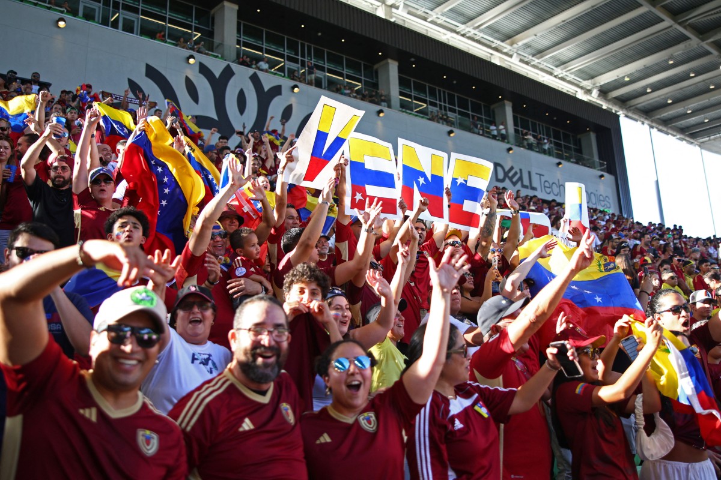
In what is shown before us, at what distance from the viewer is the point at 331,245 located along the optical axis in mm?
6383

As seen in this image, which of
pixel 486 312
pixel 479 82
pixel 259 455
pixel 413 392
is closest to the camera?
pixel 259 455

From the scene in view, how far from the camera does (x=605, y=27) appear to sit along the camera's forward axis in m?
25.1

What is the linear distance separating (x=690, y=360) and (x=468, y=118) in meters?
22.6

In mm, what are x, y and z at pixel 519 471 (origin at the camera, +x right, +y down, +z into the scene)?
(911, 1328, 3262)

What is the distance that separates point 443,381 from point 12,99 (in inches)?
314

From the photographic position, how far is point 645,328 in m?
3.44

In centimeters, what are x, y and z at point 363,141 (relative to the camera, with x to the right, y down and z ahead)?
(4, -107, 613)

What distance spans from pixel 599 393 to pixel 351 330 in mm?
1500

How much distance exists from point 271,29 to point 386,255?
53.0 feet

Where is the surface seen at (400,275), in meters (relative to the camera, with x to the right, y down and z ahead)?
(0.27, 0.24, 3.84)

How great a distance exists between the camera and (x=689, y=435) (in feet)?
12.8

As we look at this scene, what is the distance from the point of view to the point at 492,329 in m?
3.70

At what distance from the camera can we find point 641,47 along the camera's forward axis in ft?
89.7

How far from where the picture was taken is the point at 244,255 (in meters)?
4.42

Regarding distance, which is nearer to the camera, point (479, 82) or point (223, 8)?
point (223, 8)

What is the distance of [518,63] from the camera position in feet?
90.4

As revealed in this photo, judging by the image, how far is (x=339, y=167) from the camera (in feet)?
17.5

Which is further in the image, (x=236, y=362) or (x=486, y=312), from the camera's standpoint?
(x=486, y=312)

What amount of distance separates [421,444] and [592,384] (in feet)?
4.56

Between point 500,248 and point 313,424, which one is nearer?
point 313,424

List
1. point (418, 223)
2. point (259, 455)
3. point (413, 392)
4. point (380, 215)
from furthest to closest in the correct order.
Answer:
point (418, 223), point (380, 215), point (413, 392), point (259, 455)

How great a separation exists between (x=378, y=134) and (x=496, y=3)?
806 centimetres
